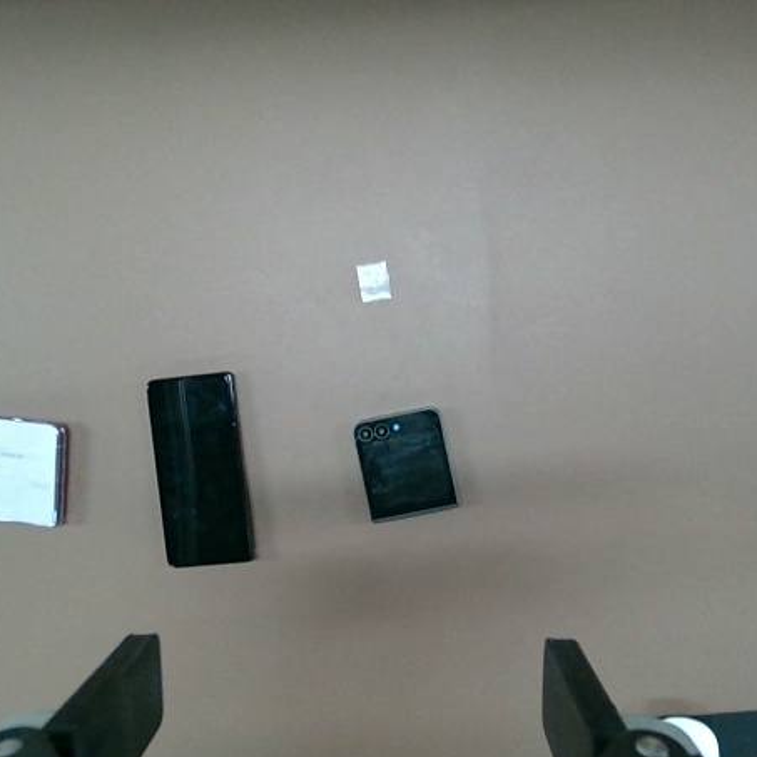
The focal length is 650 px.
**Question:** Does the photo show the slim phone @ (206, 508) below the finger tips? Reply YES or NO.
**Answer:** NO

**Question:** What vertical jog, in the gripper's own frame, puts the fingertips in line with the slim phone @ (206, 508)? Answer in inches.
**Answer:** 2.0 inches down

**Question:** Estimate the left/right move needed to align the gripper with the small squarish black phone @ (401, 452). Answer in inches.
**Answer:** 0.6 inches right

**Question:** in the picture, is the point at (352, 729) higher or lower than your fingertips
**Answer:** lower

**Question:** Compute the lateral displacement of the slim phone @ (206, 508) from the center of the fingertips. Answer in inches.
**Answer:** 5.6 inches left

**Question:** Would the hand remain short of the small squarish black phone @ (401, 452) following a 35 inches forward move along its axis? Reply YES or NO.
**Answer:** NO

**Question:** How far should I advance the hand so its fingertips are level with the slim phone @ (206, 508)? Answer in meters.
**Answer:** approximately 0.357 meters

